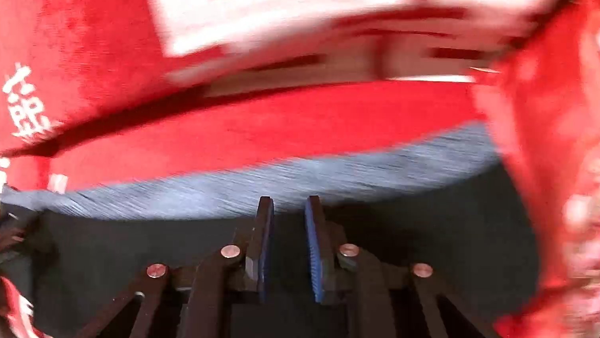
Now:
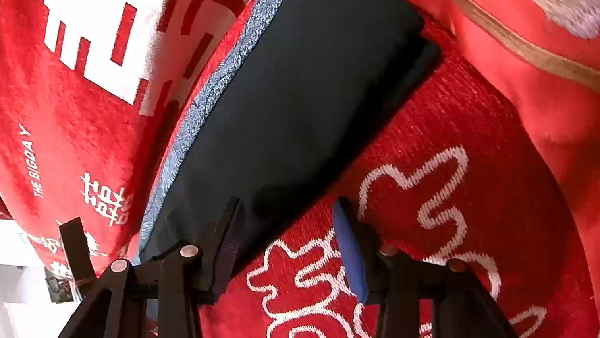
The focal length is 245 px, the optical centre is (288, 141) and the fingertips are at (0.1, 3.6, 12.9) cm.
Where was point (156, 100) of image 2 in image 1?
[207, 78]
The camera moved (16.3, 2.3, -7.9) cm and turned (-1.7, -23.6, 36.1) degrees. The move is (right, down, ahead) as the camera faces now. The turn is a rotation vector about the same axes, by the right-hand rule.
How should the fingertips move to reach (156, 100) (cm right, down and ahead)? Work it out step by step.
Match in image 1: (207, 78)
Lens distortion: too large to triangulate
Depth ~ 29.3 cm
Right of the camera ~ -17.7 cm
Down from the camera ~ -5.7 cm
Offset = (right, down, depth) - fingertips = (-17.7, -5.7, 29.3) - (0.1, 3.6, 12.9) = (-17.8, -9.3, 16.4) cm
Would closing now pinch that exact spot? no
